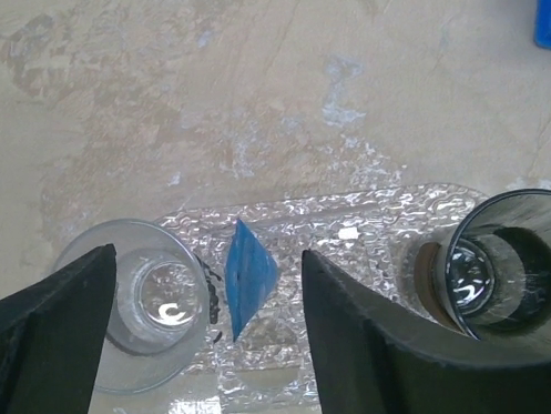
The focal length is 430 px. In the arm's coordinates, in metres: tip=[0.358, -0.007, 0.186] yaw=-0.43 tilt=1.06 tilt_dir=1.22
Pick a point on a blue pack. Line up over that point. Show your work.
Blue pack: pixel (252, 270)
Spot straight below the gripper: (248, 271)
Gap right in the picture ~ 0.011 m
Gap up in the picture ~ -0.003 m
Picture right, in the arm's axes = (cos(yaw), sin(yaw)) = (cos(-0.43), sin(-0.43)) = (0.909, -0.417)
Picture up, in the arm's axes = (-sin(yaw), cos(yaw)) = (0.417, 0.909)
Move = gap right * picture right + gap up * picture up = 0.011 * (0.909, -0.417) + (-0.003) * (0.417, 0.909) = (0.009, -0.007) m
New position = tip + move = (0.358, -0.007) + (0.009, -0.007) = (0.367, -0.014) m
Length of the move = sqrt(0.009**2 + (-0.007)**2) = 0.011 m
Lined up already (within 0.02 m)? 0.011 < 0.02, so yes
